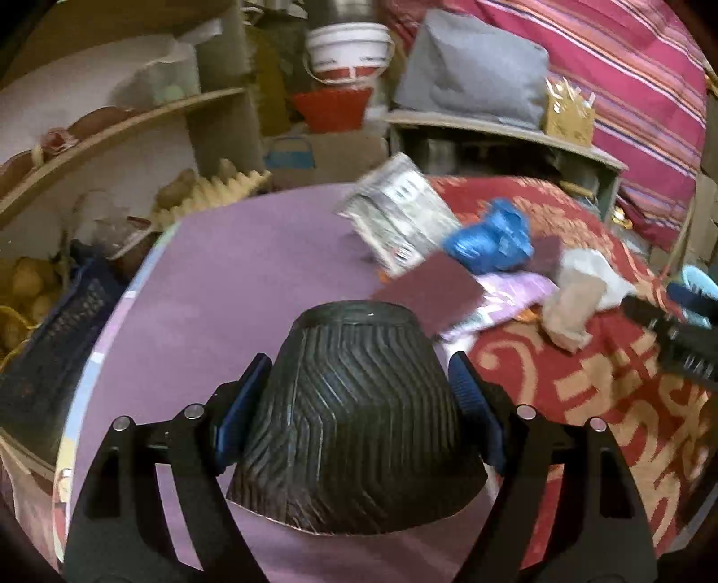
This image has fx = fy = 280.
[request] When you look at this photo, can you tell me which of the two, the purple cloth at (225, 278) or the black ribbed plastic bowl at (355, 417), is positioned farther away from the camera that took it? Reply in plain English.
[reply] Of the purple cloth at (225, 278) and the black ribbed plastic bowl at (355, 417), the more remote from the camera is the purple cloth.
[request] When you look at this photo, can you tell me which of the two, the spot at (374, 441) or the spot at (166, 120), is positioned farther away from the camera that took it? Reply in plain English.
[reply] Of the spot at (374, 441) and the spot at (166, 120), the more remote from the camera is the spot at (166, 120).
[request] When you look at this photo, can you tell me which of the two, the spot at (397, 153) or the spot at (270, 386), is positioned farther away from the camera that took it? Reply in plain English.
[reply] Of the spot at (397, 153) and the spot at (270, 386), the more remote from the camera is the spot at (397, 153).
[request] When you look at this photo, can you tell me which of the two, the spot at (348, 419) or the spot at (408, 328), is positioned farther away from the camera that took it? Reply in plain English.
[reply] Of the spot at (348, 419) and the spot at (408, 328), the more remote from the camera is the spot at (408, 328).
